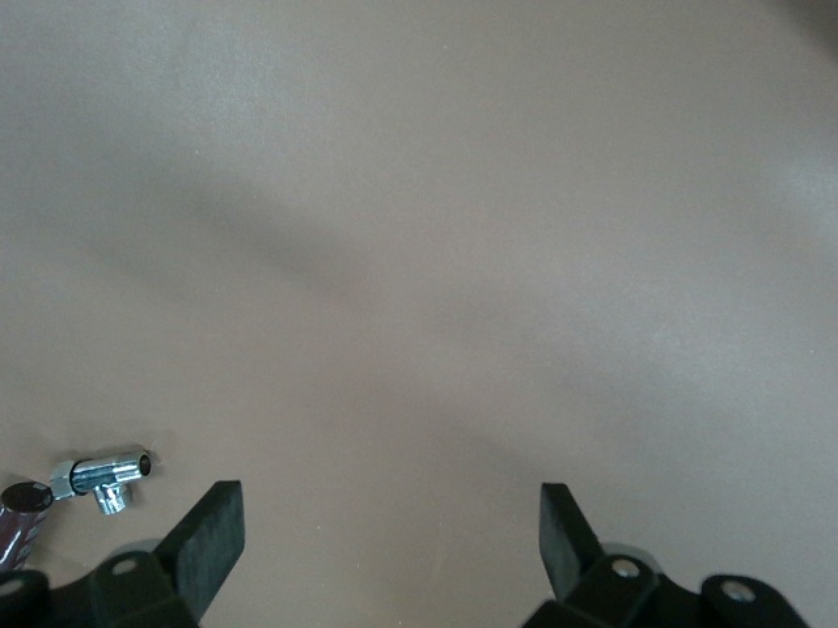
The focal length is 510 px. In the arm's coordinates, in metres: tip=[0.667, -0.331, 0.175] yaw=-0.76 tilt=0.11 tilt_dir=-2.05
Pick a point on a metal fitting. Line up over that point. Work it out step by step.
Metal fitting: pixel (106, 476)
Going straight down, the gripper lands at: (399, 363)
Gap right in the picture ≈ -0.196 m
Gap up in the picture ≈ -0.068 m
Picture right, in the arm's axes = (cos(yaw), sin(yaw)) = (cos(-0.76), sin(-0.76)) = (0.725, -0.689)
Picture up, in the arm's axes = (-sin(yaw), cos(yaw)) = (0.689, 0.725)
Move = gap right * picture right + gap up * picture up = -0.196 * (0.725, -0.689) + (-0.068) * (0.689, 0.725) = (-0.189, 0.086) m
New position = tip + move = (0.667, -0.331) + (-0.189, 0.086) = (0.478, -0.245) m
Distance to move = sqrt((-0.189)^2 + 0.086^2) = 0.208 m
Already lined up (within 0.02 m)? 0.208 >= 0.02, so no
